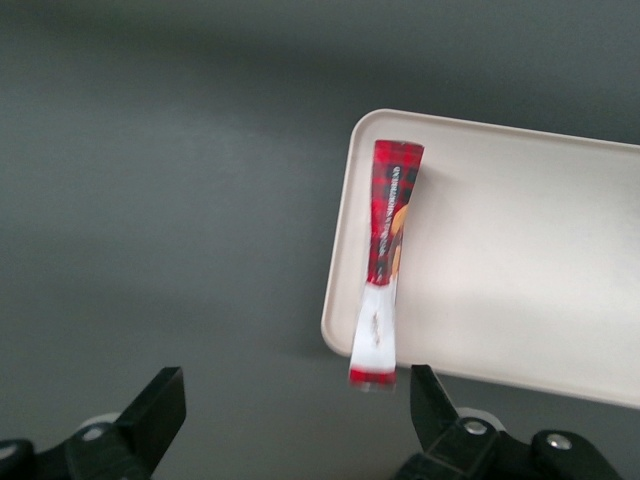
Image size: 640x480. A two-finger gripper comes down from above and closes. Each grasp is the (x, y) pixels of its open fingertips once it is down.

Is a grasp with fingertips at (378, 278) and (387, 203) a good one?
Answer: No

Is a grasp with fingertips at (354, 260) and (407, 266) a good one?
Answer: Yes

